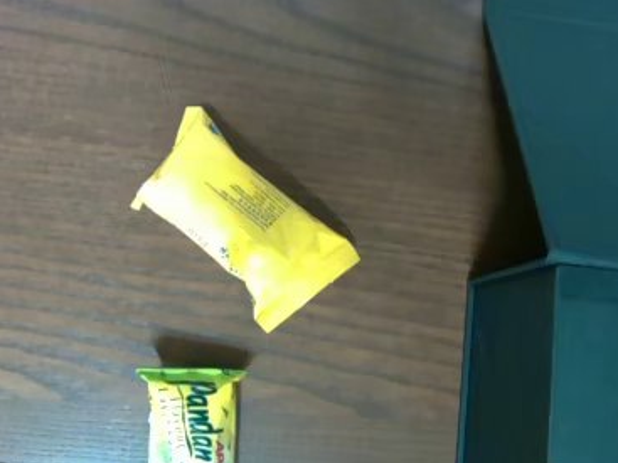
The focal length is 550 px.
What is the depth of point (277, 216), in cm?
27.5
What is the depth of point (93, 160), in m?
0.303
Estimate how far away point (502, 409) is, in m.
0.271
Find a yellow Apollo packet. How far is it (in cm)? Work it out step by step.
Location: (278, 250)
Edges: (169, 158), (316, 294)
Size in the image = sqrt((316 - 169)^2 + (294 - 158)^2) = 200 px
Actual size: about 10.2 cm
Depth = focal length * actual size / size in the image = 550 * 10.2 / 200 = 28.1 cm
